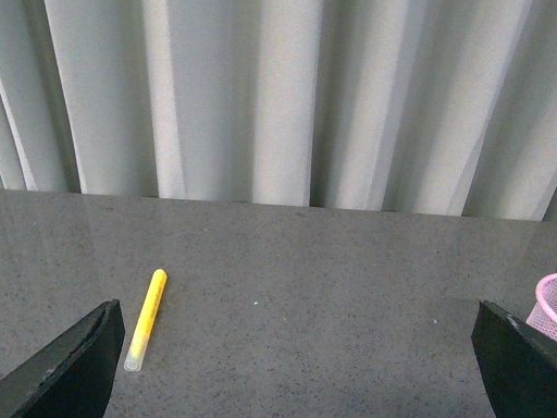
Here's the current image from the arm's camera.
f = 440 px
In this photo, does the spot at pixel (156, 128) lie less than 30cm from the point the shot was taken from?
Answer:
no
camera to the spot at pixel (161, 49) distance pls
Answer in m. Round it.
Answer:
0.55m
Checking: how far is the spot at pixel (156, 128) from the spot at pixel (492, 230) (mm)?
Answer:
511mm
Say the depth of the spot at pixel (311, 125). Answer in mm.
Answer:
610mm
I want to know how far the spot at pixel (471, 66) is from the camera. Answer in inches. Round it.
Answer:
23in
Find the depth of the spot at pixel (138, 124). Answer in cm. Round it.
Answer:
64cm
